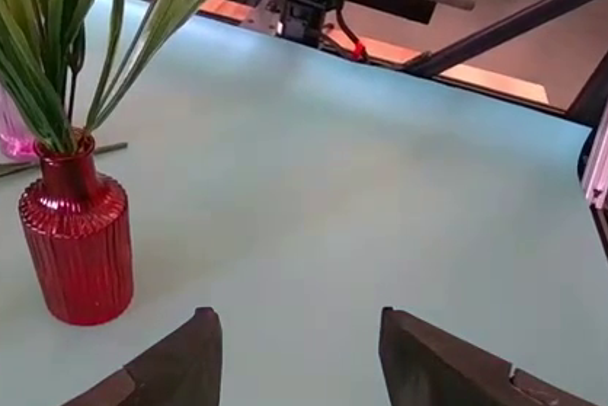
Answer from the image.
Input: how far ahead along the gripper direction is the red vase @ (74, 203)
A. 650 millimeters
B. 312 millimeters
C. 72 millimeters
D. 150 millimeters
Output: D
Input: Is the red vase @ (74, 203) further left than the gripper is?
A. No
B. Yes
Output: B
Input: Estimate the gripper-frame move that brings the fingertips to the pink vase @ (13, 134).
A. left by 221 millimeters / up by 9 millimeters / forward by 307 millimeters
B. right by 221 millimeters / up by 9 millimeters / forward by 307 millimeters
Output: A
